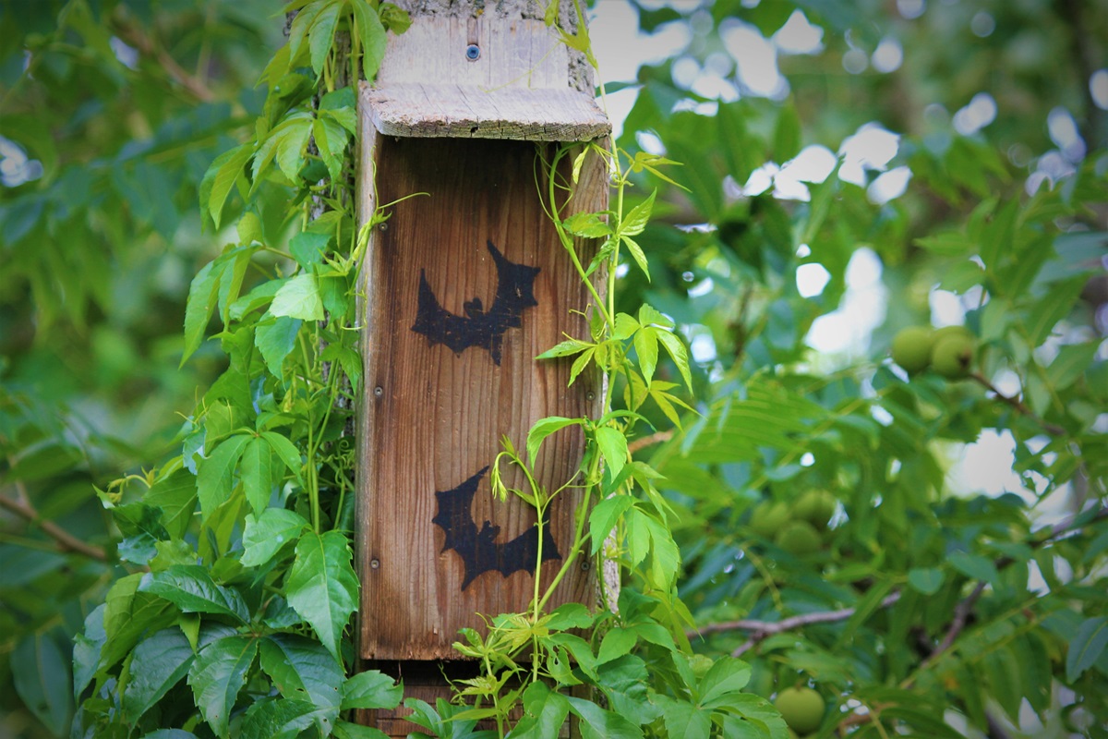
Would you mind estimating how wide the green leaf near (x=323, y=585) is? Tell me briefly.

Best guess: 2.1 inches.

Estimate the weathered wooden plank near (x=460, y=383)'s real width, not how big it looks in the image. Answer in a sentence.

It's about 7.0 inches across.

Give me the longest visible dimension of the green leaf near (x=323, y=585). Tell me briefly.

3.6 inches end to end.

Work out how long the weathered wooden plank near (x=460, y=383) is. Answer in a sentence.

I'd guess 15.7 inches.

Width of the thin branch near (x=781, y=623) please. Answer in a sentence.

That'd be about 0.5 inches.

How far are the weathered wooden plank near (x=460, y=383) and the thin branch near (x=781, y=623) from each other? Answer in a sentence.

They're about 26.5 inches apart.

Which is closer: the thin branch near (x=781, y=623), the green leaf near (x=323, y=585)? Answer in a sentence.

That's the green leaf.

